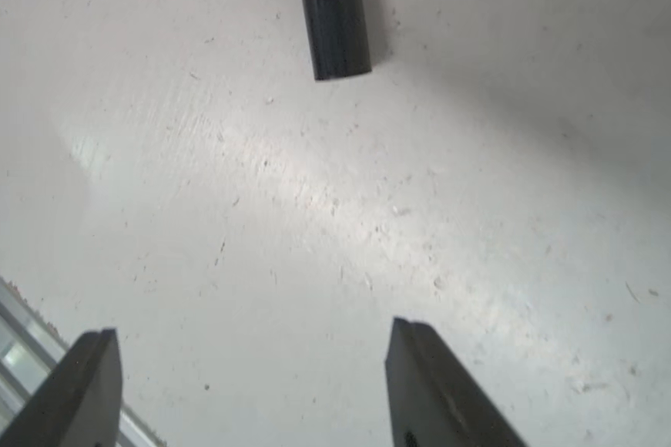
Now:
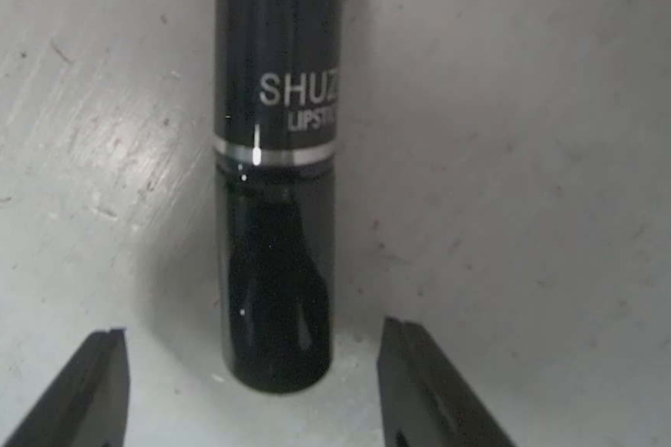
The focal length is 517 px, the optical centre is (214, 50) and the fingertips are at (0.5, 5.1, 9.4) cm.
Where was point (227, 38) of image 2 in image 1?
out of view
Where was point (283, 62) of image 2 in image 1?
out of view
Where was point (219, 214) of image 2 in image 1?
out of view
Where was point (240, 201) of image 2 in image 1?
out of view
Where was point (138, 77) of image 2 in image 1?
out of view
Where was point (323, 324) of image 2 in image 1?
[357, 42]
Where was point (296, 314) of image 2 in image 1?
[341, 34]
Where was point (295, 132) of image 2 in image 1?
out of view
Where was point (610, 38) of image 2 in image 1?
out of view
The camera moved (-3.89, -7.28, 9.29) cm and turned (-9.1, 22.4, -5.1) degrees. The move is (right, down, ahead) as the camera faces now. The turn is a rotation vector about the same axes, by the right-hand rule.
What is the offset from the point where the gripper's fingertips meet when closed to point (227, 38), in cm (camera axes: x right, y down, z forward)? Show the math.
Same point in image 1: out of view, so can't triangulate
Depth by eye ≈ 8.3 cm
Right of the camera = (x - centre x) × depth / focal length = (227 - 214) × 8.3 / 517 = 0.2 cm
Down from the camera = (y - centre y) × depth / focal length = (38 - 50) × 8.3 / 517 = -0.2 cm
From the fingertips = (right, down, depth) - fingertips = (0.2, -0.2, 8.3) - (0.5, 5.1, 9.4) = (-0.3, -5.3, -1.1) cm
Would closing now pinch that exact spot? no
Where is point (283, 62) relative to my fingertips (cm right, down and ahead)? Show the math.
Same point in image 1: out of view, so can't triangulate
Depth by eye ≈ 8.1 cm
Right of the camera = (x - centre x) × depth / focal length = (283 - 214) × 8.1 / 517 = 1.1 cm
Down from the camera = (y - centre y) × depth / focal length = (62 - 50) × 8.1 / 517 = 0.2 cm
From the fingertips = (right, down, depth) - fingertips = (1.1, 0.2, 8.1) - (0.5, 5.1, 9.4) = (0.6, -4.9, -1.3) cm
Would closing now pinch that exact spot? no
